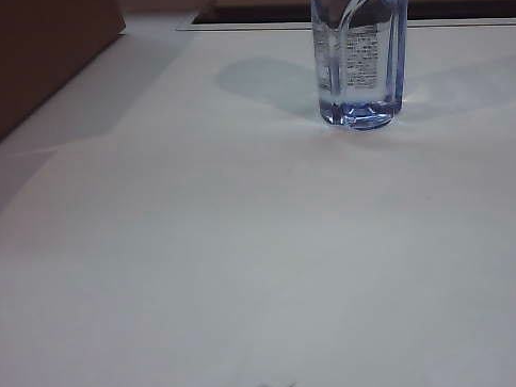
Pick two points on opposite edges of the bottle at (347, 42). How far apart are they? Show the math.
Real size ~ 5.9 cm
Edges: (315, 43), (404, 41)
Size in the image = sqrt((404 - 315)**2 + (43 - 41)**2) = 89 px
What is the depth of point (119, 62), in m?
0.461
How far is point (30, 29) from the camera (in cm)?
38.5
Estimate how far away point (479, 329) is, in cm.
21.9
